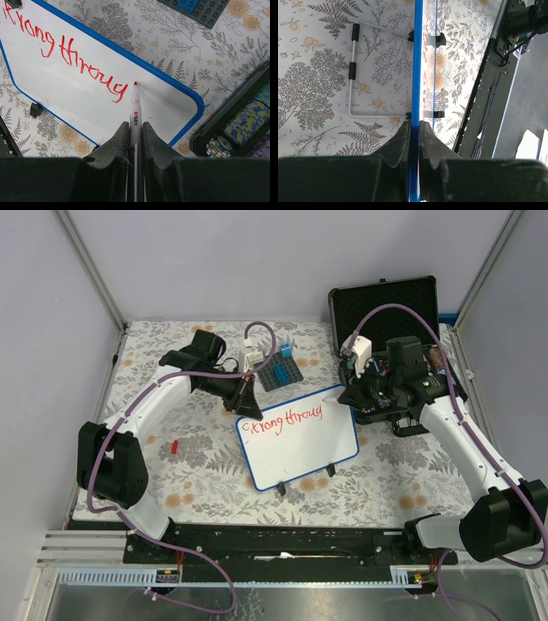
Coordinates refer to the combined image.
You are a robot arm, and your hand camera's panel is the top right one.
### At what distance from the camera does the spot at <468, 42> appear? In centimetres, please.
About 41.6 cm.

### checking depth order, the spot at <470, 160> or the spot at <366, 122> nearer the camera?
The spot at <470, 160> is in front.

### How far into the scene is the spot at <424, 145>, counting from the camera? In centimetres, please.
Close to 9.0 cm.

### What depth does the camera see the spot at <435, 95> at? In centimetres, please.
37.1 cm.

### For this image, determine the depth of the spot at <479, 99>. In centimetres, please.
43.5 cm from the camera.

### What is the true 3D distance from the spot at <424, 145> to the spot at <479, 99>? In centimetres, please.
About 38.0 cm, straight-line.

